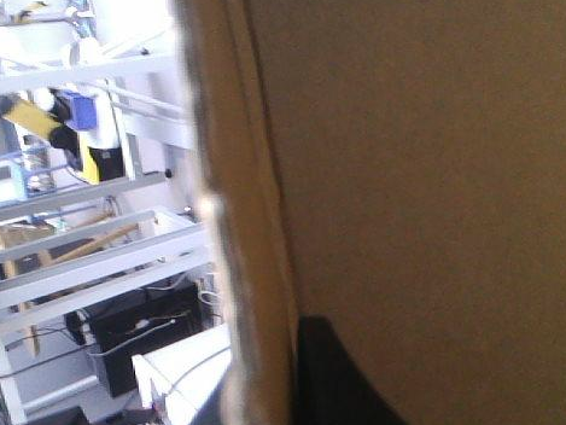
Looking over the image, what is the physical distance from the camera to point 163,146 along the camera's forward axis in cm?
334.3

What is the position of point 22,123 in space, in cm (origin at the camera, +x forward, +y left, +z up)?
(446.1, 193.2, 66.0)

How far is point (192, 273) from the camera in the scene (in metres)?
2.723

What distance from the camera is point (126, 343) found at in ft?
8.544

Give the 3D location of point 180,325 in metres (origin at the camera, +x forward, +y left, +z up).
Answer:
(2.704, 0.463, -0.510)

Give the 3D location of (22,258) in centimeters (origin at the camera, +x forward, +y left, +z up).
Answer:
(317.7, 137.3, -24.5)

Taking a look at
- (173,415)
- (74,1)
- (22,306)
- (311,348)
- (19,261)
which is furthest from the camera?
(74,1)

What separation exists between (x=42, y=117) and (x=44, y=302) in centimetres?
264.1

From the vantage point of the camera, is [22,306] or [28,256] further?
[28,256]

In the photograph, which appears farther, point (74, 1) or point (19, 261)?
point (74, 1)

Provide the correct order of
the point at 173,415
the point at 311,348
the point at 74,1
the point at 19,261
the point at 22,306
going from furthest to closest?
1. the point at 74,1
2. the point at 19,261
3. the point at 22,306
4. the point at 173,415
5. the point at 311,348

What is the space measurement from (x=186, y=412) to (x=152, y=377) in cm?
24.9

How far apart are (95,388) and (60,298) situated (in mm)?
756

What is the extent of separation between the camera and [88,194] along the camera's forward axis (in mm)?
3412

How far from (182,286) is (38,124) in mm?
2459

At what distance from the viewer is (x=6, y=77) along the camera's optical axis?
1820 mm

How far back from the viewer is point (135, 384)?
8.771 feet

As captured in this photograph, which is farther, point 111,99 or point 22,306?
point 111,99

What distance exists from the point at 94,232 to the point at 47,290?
1.281 metres

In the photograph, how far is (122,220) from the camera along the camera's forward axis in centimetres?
337.5

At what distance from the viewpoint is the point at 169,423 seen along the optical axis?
1.942 m

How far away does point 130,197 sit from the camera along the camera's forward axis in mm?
3880

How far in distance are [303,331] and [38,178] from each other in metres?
5.056
